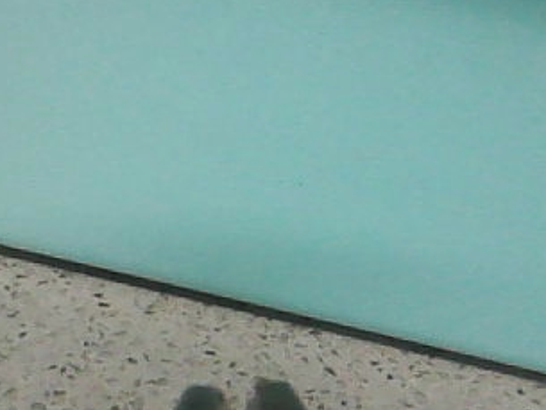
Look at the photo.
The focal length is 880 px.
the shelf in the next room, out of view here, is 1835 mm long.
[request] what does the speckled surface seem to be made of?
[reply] terrazzo or speckled stone
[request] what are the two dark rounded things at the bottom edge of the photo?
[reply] they look like the tips of the gripper's fingers.
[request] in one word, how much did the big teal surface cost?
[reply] unknown
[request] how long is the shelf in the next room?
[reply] 1835 mm
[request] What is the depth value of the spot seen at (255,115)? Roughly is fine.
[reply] 173 mm
